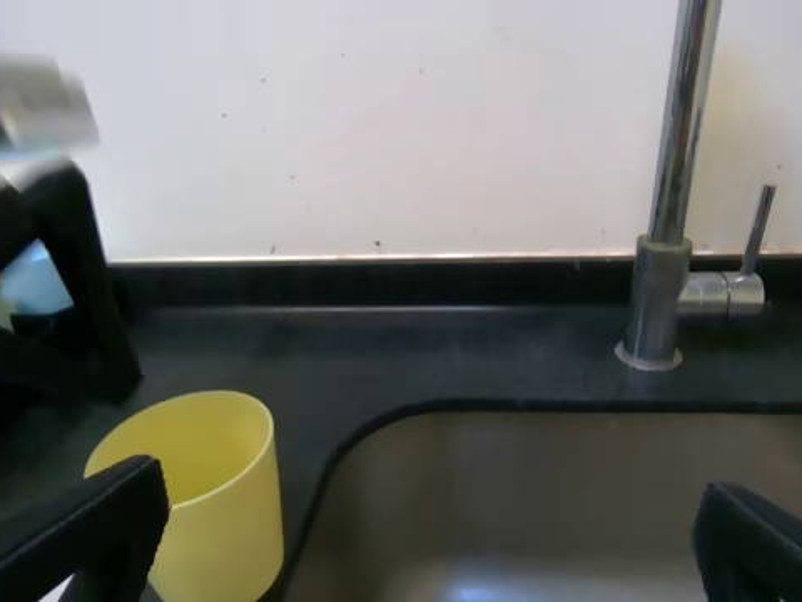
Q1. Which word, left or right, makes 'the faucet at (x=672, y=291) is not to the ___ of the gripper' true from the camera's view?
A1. Left.

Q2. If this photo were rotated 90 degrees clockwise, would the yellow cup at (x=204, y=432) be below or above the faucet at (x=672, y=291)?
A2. Above.

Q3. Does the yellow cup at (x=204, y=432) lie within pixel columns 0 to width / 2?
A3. Yes.

